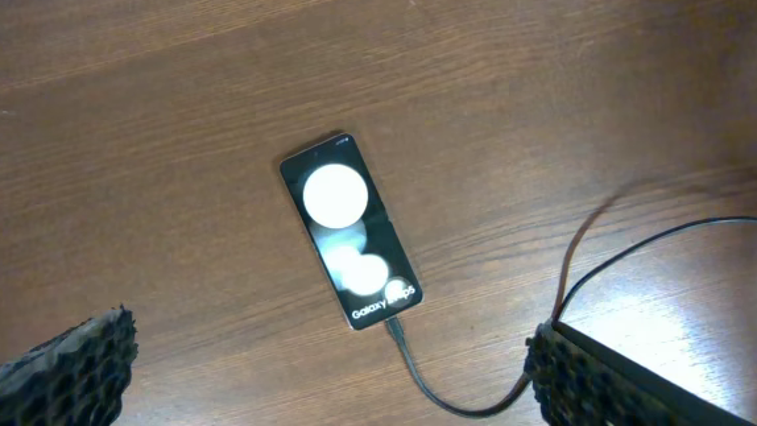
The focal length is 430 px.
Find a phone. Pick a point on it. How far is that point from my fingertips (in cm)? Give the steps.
Where the fingertips would meet: at (336, 341), depth ≈ 9.5 cm
Phone: at (327, 177), depth ≈ 37.7 cm
Forward = object depth − fingertip depth = 37.7 − 9.5 = 28.2 cm
Right of the fingertips ≈ -1.1 cm
Down from the fingertips ≈ -4.4 cm
Total distance = √(forward² + right² + down²) = √(28.2² + (-1.1)² + (-4.4)²) = 28.6 cm
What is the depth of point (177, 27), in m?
0.383
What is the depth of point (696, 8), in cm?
38.8
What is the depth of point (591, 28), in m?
0.387
